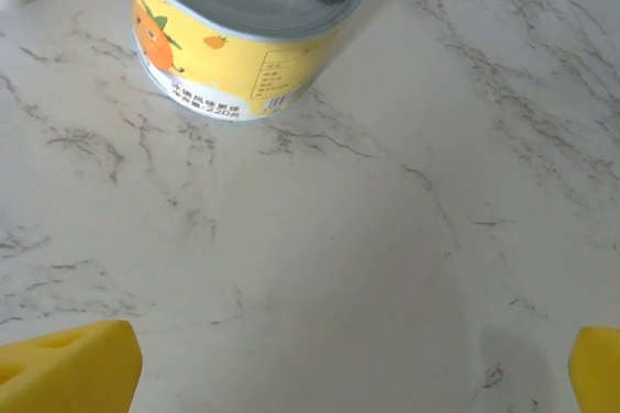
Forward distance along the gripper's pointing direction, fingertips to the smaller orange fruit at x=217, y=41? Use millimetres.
59 mm
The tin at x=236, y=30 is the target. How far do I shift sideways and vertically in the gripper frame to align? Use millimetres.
33 mm to the left / 59 mm up
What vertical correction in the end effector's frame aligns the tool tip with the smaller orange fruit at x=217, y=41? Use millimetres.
56 mm up
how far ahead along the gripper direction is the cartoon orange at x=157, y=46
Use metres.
0.076 m
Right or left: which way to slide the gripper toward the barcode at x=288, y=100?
Left
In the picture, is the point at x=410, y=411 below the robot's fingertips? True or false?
True
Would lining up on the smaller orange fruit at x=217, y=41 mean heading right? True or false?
False
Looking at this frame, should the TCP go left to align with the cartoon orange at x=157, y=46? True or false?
True
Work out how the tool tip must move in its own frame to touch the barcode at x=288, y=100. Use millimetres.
28 mm to the left / 27 mm up / 105 mm forward
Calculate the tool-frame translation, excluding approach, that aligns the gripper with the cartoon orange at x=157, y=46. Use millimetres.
64 mm to the left / 52 mm up
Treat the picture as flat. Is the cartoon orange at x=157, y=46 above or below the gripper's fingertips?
Above
